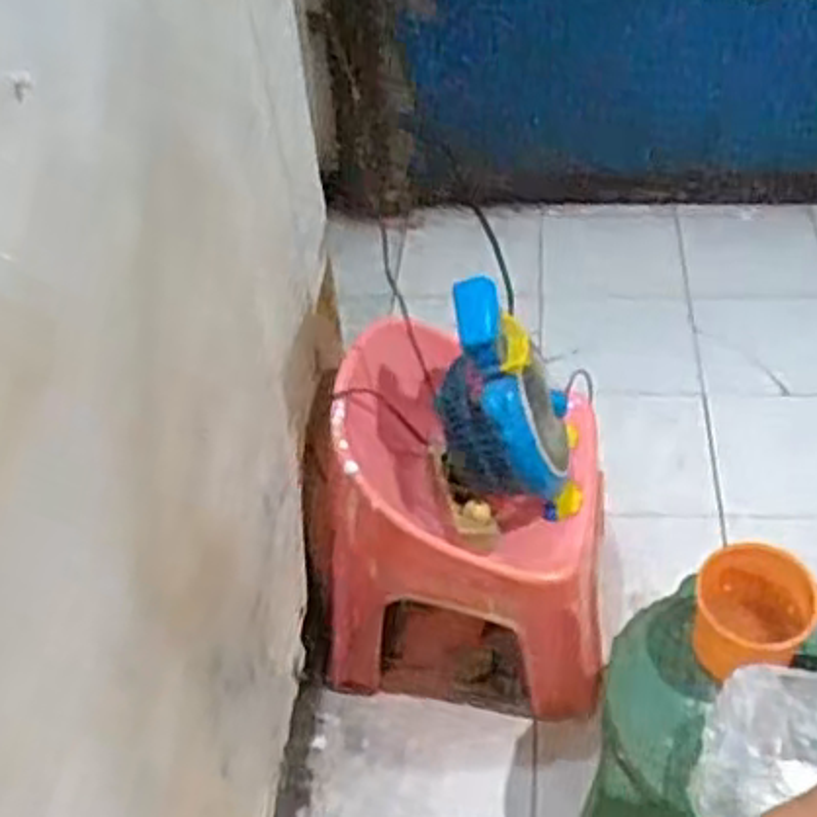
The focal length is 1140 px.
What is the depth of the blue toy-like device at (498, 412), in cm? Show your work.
Endpoints: (485, 275), (514, 497)
Real size: about 27.8 cm
Size in pixels = sqrt((514 - 485)^2 + (497 - 275)^2) = 224 px
Depth = focal length * real size / size in pixels = 1140 * 27.8 / 224 = 141.5 cm
